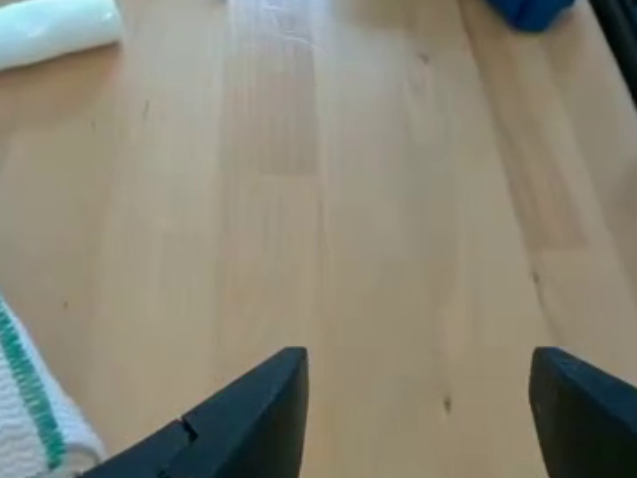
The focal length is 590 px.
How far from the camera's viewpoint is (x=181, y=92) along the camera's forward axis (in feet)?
1.017

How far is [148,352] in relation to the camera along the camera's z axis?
0.232 m

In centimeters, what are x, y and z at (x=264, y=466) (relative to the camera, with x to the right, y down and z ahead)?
(-0.7, 3.0, 7.6)

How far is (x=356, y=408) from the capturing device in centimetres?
22.7

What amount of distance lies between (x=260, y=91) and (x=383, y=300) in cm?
13.5

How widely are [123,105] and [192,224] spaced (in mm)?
80

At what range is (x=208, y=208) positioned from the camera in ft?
0.892

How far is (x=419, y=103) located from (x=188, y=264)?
0.513 feet

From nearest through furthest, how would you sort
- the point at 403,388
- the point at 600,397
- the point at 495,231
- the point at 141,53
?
the point at 600,397 → the point at 403,388 → the point at 495,231 → the point at 141,53

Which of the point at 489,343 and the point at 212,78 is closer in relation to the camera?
the point at 489,343

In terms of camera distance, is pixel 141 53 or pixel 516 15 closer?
pixel 141 53

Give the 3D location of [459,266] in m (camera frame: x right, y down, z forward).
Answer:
(0.066, 0.013, 0.269)

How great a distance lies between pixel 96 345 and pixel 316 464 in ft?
0.321

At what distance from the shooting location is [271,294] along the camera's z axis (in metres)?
0.251

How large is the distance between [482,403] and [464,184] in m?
0.114

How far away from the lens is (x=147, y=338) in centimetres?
23.5

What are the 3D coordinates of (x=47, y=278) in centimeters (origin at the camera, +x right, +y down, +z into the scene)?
(-11.1, 1.7, 24.5)

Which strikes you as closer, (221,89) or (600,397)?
(600,397)

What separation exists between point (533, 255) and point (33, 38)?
26.5 centimetres

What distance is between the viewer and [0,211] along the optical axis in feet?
0.854

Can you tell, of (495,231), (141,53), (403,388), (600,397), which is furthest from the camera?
(141,53)

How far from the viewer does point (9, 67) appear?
0.305 metres

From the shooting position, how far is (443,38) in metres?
0.357
